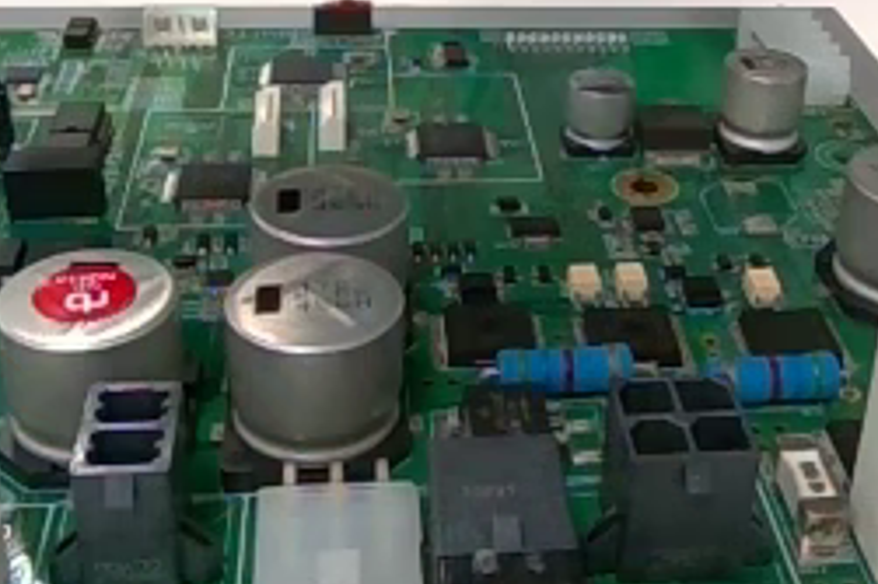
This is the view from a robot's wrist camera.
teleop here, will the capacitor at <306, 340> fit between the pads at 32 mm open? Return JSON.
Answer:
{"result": true}
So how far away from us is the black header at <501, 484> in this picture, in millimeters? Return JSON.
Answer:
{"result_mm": 122}
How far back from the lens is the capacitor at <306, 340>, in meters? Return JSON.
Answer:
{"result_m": 0.133}
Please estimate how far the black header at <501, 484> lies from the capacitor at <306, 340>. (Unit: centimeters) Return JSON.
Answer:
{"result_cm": 2.5}
